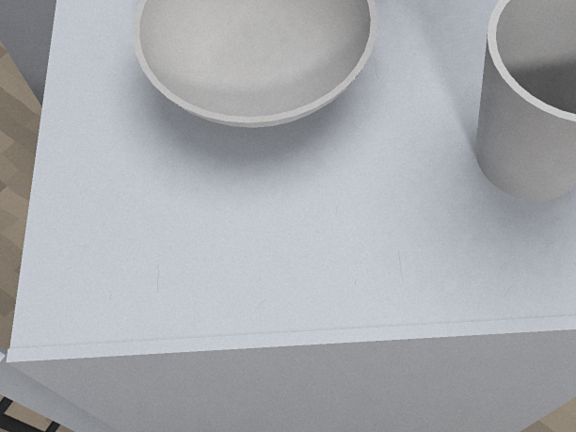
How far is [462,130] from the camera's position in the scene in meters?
0.32

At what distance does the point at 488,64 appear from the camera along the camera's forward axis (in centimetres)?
24.9

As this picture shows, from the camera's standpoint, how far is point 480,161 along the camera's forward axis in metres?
0.30

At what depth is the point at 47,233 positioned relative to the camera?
305 mm

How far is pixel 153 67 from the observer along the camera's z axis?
0.31 meters

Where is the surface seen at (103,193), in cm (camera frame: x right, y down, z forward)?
(-8.3, -1.0, 31.2)

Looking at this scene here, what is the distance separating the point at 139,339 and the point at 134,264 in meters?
0.03

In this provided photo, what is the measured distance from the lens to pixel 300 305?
0.28 m

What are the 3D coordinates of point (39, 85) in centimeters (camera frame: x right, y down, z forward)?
(-23.8, -12.5, 66.7)

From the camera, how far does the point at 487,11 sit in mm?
349

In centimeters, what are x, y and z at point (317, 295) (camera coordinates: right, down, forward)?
(1.2, 3.3, 28.6)

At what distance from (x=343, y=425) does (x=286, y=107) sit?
0.23 m

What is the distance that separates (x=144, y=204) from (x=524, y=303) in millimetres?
168

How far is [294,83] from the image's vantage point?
32.9 centimetres

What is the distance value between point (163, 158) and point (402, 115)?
0.11 meters

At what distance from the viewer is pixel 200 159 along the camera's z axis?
0.32 metres

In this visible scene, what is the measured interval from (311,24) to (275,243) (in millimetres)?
117
